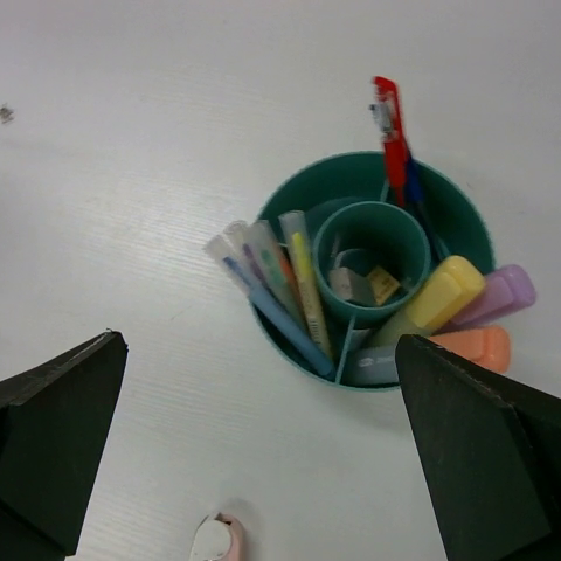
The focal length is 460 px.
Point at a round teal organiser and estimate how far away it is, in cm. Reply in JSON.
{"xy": [338, 192], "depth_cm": 34.0}
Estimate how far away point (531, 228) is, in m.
0.358
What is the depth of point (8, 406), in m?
0.086
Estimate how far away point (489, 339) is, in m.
0.214
